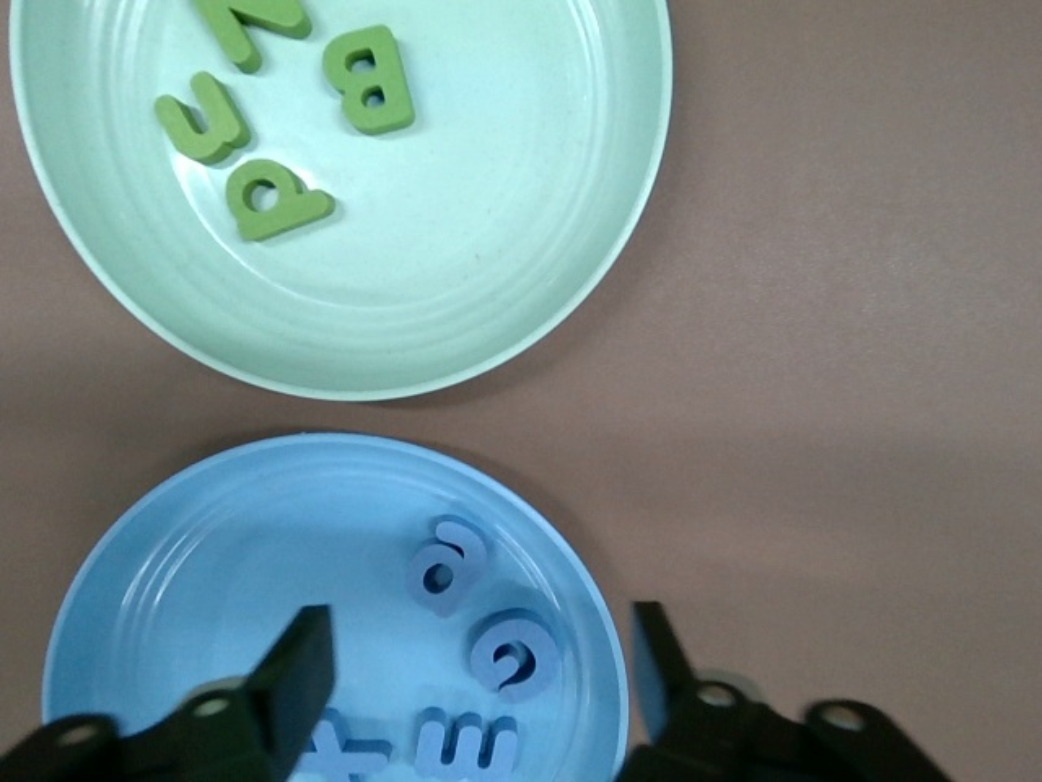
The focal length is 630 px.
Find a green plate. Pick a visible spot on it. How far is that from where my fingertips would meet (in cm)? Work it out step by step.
Where the fingertips would meet: pixel (482, 623), depth ≈ 16.4 cm
Green plate: pixel (479, 219), depth ≈ 22.2 cm
Forward = object depth - fingertip depth = 22.2 - 16.4 = 5.8 cm
Right of the fingertips ≈ -0.5 cm
Down from the fingertips ≈ -12.1 cm
Straight-line distance = √(forward² + right² + down²) = √(5.8² + (-0.5)² + (-12.1)²) = 13.4 cm
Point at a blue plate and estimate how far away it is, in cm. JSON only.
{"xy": [280, 525], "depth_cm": 22.9}
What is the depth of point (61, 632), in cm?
20.8
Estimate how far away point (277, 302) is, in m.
0.221
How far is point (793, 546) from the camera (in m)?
0.239
